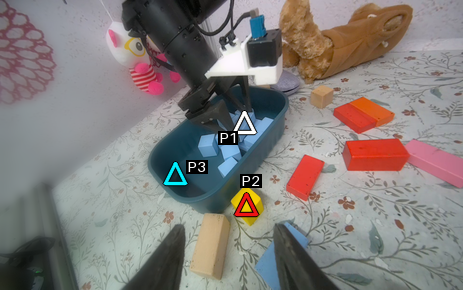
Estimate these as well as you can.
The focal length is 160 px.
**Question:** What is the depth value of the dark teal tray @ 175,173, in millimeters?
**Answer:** 311 mm

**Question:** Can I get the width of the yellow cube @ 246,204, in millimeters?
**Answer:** 40 mm

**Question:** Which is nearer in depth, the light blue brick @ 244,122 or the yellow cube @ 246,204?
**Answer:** the yellow cube

